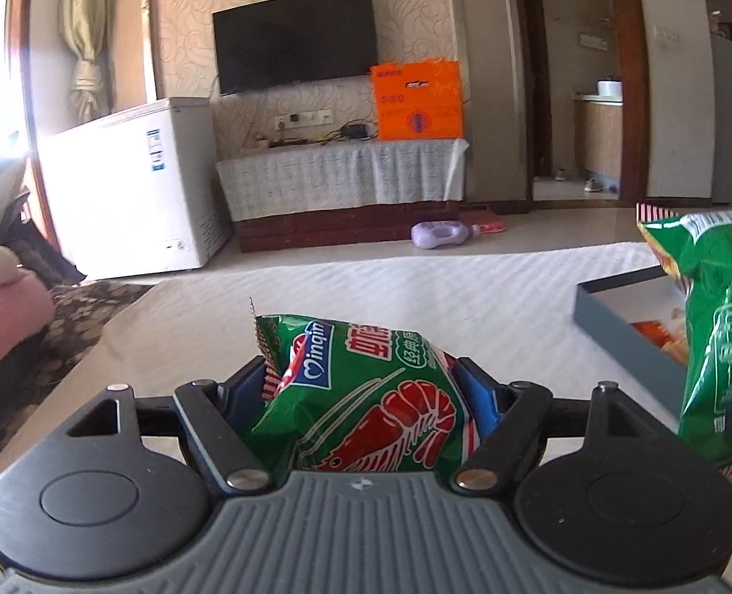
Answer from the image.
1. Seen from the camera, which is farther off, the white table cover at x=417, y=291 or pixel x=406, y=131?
pixel x=406, y=131
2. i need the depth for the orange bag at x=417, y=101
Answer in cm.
about 162.4 cm
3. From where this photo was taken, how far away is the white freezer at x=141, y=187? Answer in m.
about 1.591 m
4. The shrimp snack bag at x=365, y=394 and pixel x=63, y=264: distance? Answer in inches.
about 54.6 in
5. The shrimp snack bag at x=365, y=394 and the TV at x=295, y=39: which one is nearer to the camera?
the shrimp snack bag
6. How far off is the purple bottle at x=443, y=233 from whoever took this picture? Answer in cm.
about 177.8 cm
